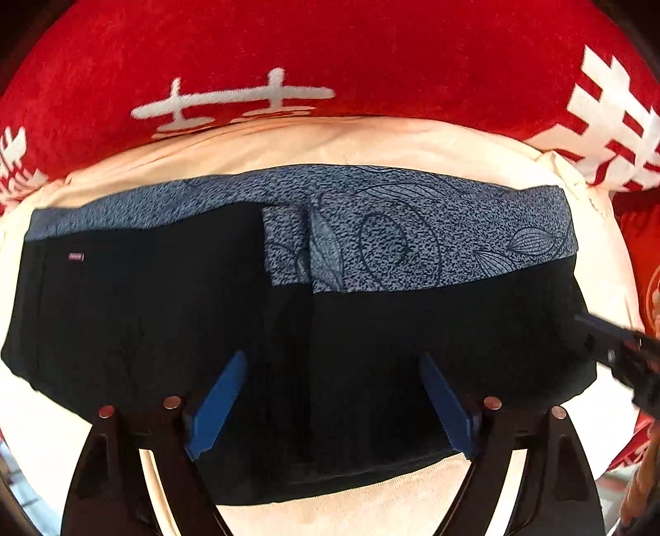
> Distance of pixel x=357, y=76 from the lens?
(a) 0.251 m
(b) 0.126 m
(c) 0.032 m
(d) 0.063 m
(b) 0.126 m
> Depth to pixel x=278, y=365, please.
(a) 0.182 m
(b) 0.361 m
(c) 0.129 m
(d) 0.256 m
(c) 0.129 m
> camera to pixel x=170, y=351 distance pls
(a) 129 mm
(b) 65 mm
(a) 129 mm
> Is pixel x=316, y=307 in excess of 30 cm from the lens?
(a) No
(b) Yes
(a) No
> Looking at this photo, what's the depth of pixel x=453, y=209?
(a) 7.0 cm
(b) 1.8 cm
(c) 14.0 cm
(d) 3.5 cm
(c) 14.0 cm
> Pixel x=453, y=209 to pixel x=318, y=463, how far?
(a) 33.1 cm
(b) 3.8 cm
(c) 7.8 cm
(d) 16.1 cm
(d) 16.1 cm
